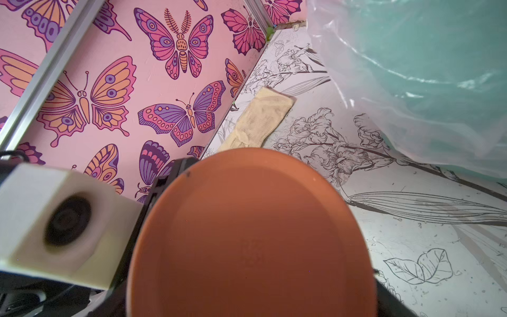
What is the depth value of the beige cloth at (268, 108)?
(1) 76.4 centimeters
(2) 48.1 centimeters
2

